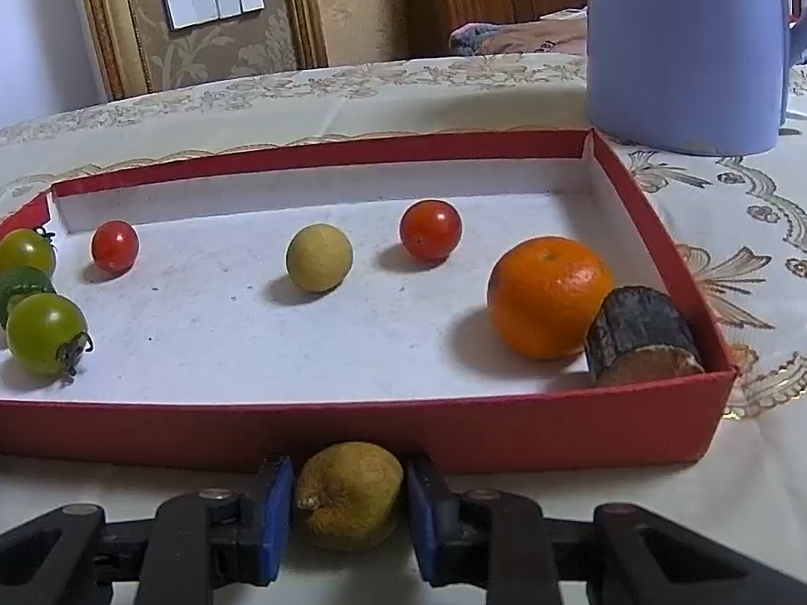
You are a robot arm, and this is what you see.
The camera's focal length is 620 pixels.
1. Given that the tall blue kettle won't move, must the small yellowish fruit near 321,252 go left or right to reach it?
right
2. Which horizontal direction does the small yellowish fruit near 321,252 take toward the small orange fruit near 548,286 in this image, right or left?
right
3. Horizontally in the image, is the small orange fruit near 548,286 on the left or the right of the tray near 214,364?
right
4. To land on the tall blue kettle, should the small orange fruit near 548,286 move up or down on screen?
up
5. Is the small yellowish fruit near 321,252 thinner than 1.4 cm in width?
No.
